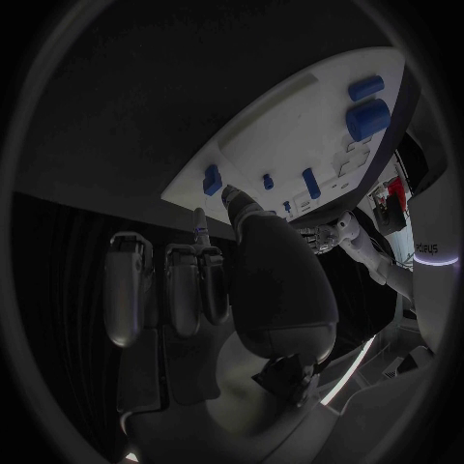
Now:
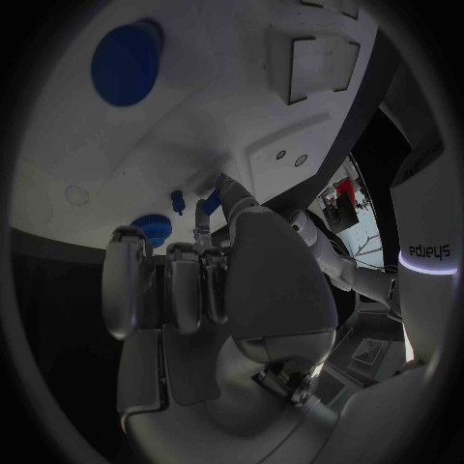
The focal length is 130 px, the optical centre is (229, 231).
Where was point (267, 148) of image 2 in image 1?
[328, 185]
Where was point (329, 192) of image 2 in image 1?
[379, 192]
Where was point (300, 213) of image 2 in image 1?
[346, 213]
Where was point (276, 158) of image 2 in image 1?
[331, 187]
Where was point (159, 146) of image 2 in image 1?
[291, 187]
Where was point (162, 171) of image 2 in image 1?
[287, 194]
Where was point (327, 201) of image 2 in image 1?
[377, 200]
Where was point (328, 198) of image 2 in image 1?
[378, 197]
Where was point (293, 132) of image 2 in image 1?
[340, 177]
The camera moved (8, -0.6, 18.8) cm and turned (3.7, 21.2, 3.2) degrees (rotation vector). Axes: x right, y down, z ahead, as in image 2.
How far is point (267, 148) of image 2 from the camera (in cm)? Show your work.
Match in image 1: (328, 185)
Lens distortion: too large to triangulate
Depth by eye ≈ 12.4 cm
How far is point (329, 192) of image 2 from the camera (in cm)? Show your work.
Match in image 1: (379, 192)
Lens distortion: too large to triangulate
Depth by eye ≈ 128.8 cm
